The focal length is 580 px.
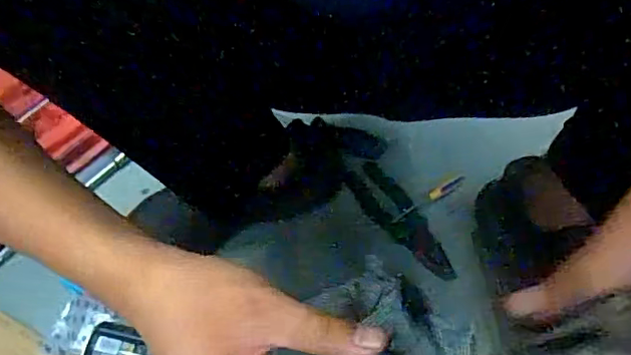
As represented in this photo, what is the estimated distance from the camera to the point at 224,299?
289 mm

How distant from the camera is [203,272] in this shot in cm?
29.5

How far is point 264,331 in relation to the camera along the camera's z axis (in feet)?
0.934

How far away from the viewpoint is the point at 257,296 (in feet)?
0.951

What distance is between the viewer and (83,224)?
30.6 cm

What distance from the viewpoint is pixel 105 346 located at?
22.55 inches

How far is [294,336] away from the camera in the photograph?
28.5 centimetres

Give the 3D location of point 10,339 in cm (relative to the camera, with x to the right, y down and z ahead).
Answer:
(-34.7, 18.4, 64.2)

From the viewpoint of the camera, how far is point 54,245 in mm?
313

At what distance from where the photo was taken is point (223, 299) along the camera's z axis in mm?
289

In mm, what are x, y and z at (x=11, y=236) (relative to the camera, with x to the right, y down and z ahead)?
(-172, 33, 320)
